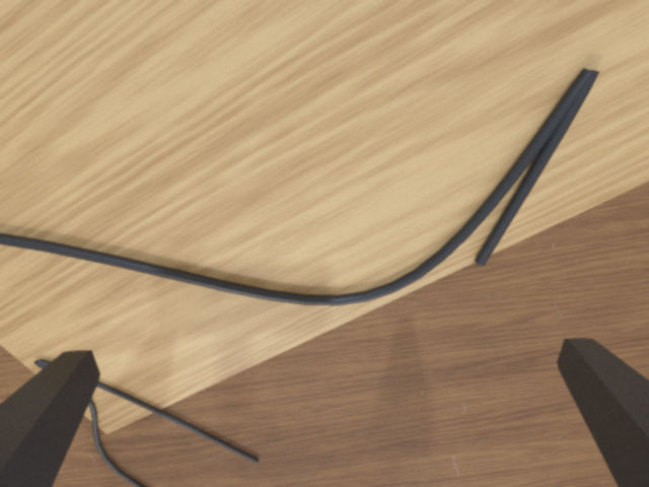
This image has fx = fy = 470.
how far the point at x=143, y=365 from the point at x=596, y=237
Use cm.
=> 25.3 cm
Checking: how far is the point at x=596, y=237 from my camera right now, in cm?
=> 23.3 cm
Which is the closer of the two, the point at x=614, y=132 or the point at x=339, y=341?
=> the point at x=614, y=132
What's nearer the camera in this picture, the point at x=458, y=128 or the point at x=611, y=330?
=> the point at x=458, y=128
